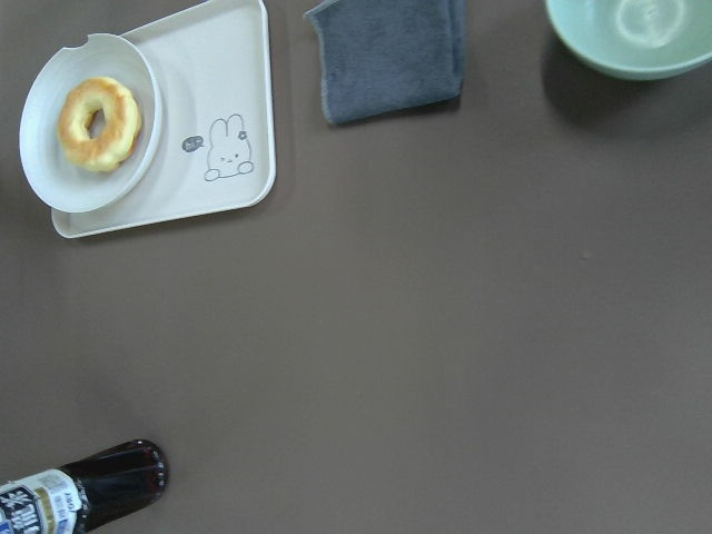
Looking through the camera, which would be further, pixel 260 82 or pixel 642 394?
pixel 260 82

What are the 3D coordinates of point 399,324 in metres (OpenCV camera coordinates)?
(0.035, 0.049, 0.425)

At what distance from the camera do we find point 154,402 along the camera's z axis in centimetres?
52.3

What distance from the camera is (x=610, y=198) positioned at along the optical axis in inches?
14.57

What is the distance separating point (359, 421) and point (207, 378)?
16.3 cm

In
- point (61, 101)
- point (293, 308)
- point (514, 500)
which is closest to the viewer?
point (514, 500)

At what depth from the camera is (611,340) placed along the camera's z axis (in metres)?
0.362

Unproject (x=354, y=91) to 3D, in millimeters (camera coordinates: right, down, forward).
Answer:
(-3, -153, 453)

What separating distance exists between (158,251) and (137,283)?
4.3cm

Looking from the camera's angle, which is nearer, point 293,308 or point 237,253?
point 293,308

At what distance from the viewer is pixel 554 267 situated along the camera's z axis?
0.381 meters

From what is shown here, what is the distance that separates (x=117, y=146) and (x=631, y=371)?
524mm

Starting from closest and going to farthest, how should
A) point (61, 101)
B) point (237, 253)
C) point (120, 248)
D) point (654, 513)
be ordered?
point (654, 513) < point (237, 253) < point (120, 248) < point (61, 101)

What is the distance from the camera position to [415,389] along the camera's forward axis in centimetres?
41.5

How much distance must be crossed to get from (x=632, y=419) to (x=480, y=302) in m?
0.130

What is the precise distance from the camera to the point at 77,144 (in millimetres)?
555

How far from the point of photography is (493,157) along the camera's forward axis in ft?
1.333

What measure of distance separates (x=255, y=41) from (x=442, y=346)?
347 millimetres

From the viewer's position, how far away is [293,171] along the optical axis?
480 millimetres

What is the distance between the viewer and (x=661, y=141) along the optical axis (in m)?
0.360

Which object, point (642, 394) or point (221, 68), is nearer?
point (642, 394)

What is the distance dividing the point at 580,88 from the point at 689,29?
7.5cm

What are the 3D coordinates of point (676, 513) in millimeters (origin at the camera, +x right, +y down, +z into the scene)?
(211, 164, 337)
